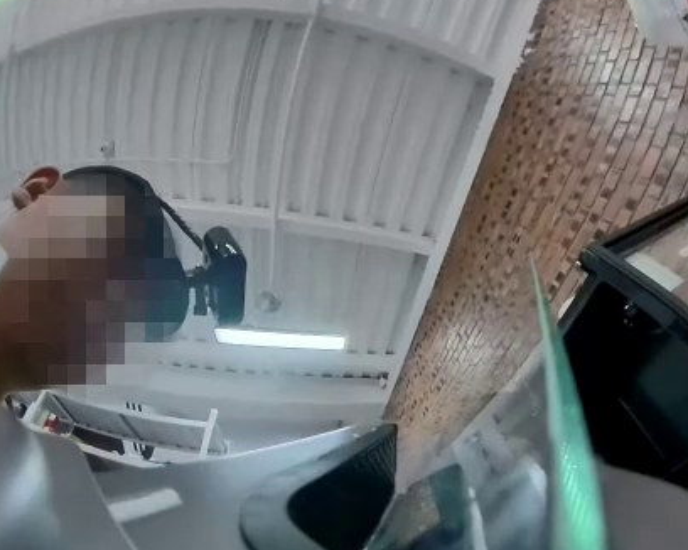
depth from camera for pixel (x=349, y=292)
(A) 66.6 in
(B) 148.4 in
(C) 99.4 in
C
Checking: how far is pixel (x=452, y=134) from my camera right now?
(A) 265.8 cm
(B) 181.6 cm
B
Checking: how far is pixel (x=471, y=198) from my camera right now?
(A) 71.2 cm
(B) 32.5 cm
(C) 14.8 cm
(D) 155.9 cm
D
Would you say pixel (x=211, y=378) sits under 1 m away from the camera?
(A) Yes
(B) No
B
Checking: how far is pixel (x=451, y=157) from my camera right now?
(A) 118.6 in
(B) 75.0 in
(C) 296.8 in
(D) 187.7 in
B
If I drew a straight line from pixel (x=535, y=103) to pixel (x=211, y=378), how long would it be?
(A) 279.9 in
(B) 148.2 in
B
